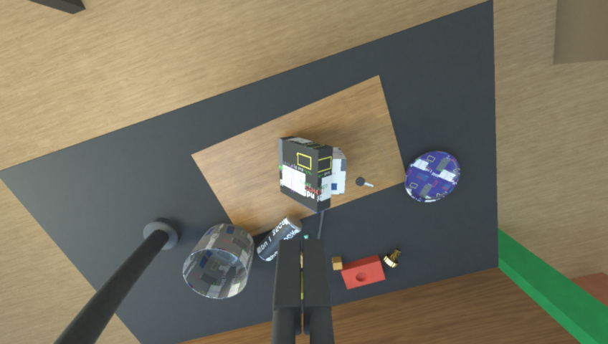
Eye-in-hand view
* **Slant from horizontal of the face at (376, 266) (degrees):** 0
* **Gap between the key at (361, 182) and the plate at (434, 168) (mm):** 75
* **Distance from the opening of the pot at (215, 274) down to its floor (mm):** 102
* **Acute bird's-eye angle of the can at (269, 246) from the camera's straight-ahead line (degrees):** 42
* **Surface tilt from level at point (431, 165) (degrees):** 0
